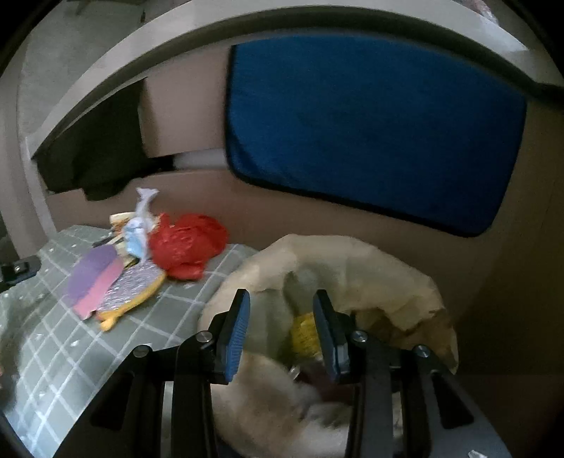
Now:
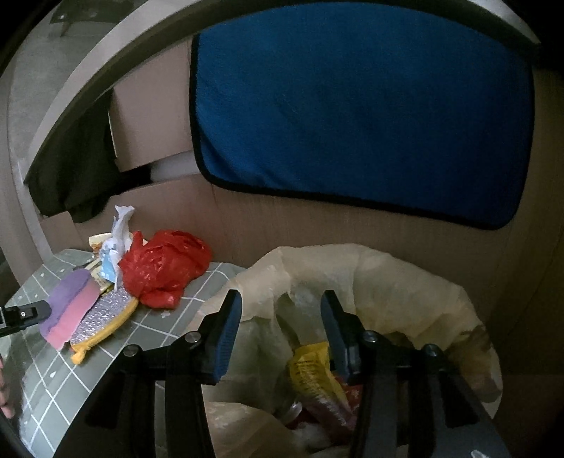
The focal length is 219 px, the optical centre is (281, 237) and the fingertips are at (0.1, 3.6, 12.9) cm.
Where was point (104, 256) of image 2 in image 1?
[130, 233]
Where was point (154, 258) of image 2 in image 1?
[184, 237]
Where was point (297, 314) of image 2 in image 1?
[299, 288]
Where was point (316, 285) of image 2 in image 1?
[316, 266]
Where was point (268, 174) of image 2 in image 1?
[286, 175]
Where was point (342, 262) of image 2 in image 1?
[338, 250]
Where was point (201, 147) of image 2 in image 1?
[230, 146]
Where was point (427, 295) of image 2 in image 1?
[403, 280]
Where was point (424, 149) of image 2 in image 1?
[417, 168]
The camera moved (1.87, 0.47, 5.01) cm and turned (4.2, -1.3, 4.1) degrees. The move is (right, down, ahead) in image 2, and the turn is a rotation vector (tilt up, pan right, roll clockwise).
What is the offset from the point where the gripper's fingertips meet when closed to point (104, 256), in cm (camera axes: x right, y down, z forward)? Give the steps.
Match in image 1: (130, 233)
Lens distortion: too large to triangulate
Estimated depth ≈ 22.2 cm
Right of the camera ≈ -23.9 cm
Down from the camera ≈ 2.5 cm
Offset = (right, down, depth) - fingertips = (-23.9, 2.5, 22.2) - (0.1, 3.6, 12.9) = (-24.0, -1.1, 9.3) cm
Is that point where the fingertips would close? no
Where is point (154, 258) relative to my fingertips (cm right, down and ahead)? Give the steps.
Match in image 1: (184, 237)
Lens distortion: too large to triangulate
Estimated depth ≈ 20.0 cm
Right of the camera ≈ -13.3 cm
Down from the camera ≈ 2.2 cm
Offset = (right, down, depth) - fingertips = (-13.3, 2.2, 20.0) - (0.1, 3.6, 12.9) = (-13.4, -1.4, 7.1) cm
Is that point where the fingertips would close? no
